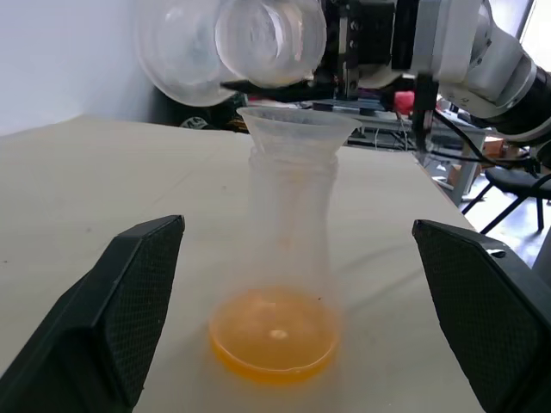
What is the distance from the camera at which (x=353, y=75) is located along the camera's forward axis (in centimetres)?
20.3

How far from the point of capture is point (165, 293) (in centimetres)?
8.5

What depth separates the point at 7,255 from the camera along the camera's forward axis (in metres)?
0.285

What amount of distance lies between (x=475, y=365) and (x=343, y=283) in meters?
0.218

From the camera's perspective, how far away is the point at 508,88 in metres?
0.255

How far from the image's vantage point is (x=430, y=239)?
0.093m

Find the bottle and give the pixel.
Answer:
(284,284)

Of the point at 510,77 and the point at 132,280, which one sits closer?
the point at 132,280

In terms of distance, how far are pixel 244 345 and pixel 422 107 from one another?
0.604 ft

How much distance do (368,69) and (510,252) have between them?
0.165 metres

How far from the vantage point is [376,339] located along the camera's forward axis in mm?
233

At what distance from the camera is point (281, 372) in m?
0.194

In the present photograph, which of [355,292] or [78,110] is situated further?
[78,110]

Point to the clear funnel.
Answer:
(297, 130)

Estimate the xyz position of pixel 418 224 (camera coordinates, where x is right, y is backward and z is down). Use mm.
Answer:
(42, -100, 5)

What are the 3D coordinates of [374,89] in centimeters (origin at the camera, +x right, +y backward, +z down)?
(6.6, -22.7, -8.0)

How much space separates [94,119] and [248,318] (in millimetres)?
749

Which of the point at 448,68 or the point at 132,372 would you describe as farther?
the point at 448,68

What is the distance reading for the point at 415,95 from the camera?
20.9 cm
